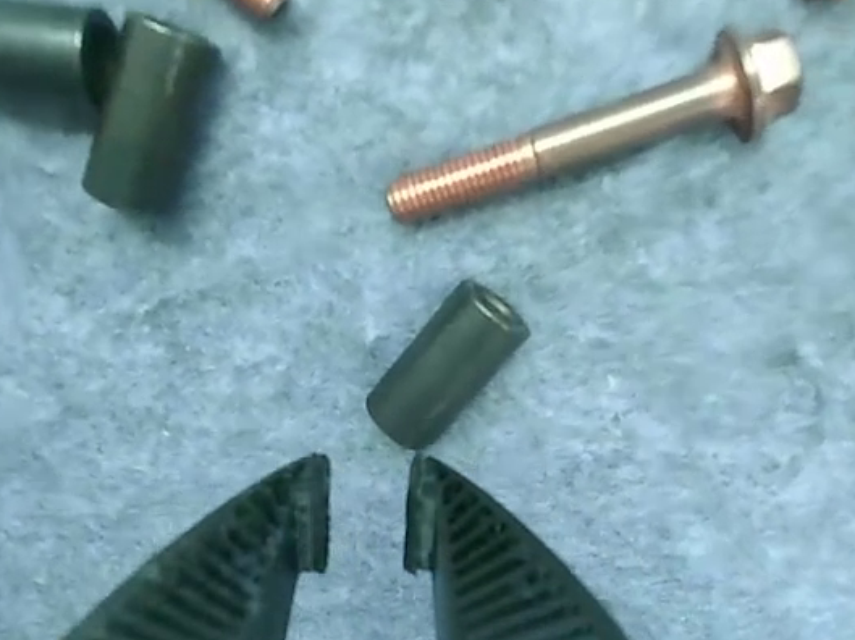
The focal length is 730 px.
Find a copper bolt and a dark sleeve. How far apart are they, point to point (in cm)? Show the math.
Copper bolt: pixel (598, 123), depth ≈ 13.4 cm
Dark sleeve: pixel (448, 362), depth ≈ 14.6 cm
Difference in the image plane ≈ 5.1 cm
Depth difference = 14.6 − 13.4 = 1.2 cm
Total distance = √(difference in the image plane² + depth difference²) = √(5.1² + 1.2²) = 5.2 cm
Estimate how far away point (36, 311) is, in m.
0.164
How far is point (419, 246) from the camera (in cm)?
15.2
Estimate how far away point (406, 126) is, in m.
0.144
